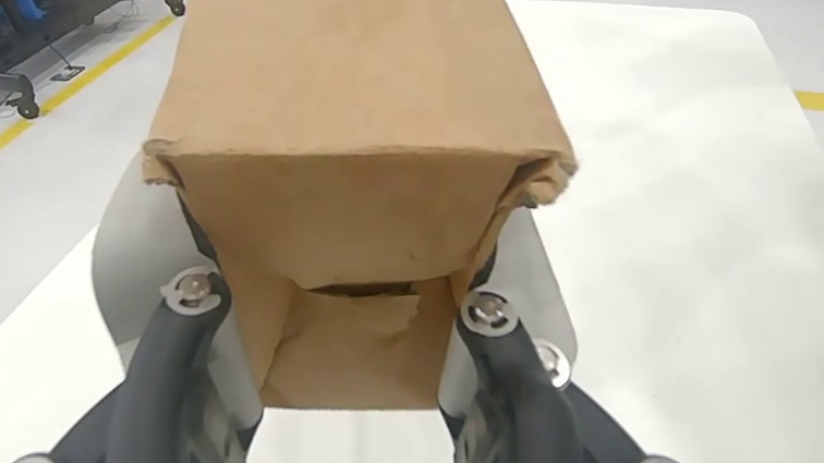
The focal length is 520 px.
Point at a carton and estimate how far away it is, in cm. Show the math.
Position in the image: (349, 82)
Endpoints: (212, 241), (541, 77)
Apparent span = √((541 − 212)² + (241 − 77)²) = 368 px
Real span ≈ 6.4 cm
Distance from the camera = focal length × real span ÷ apparent span = 520 × 6.4 ÷ 368 = 9.0 cm
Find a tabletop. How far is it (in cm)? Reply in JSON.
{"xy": [718, 278], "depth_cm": 34.8}
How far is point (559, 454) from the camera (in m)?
0.069
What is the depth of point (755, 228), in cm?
37.7
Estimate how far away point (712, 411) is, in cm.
28.2
